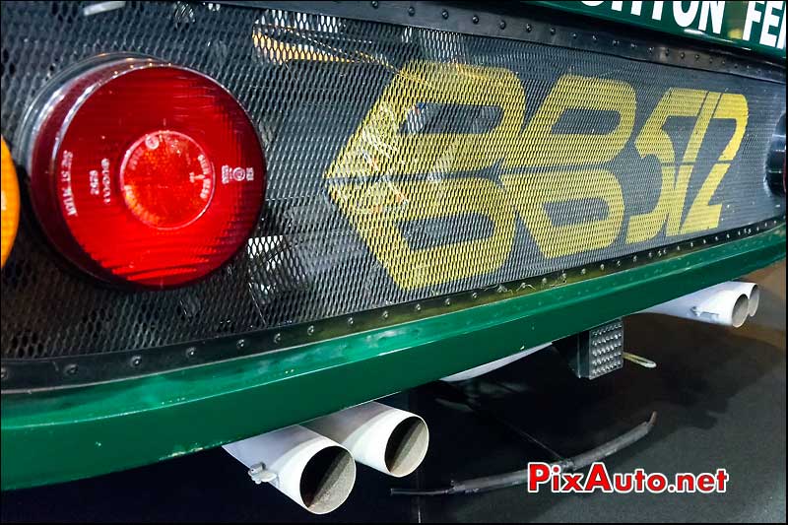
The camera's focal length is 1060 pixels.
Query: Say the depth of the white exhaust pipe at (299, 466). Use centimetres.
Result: 75.2 centimetres
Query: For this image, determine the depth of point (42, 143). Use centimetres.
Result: 62.7 centimetres
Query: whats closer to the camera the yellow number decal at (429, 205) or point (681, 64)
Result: the yellow number decal at (429, 205)
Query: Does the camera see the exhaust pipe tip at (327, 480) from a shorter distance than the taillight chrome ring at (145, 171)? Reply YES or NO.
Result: NO
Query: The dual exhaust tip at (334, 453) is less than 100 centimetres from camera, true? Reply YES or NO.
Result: YES
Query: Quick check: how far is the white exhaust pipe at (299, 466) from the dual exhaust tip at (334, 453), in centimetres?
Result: 4.1 centimetres
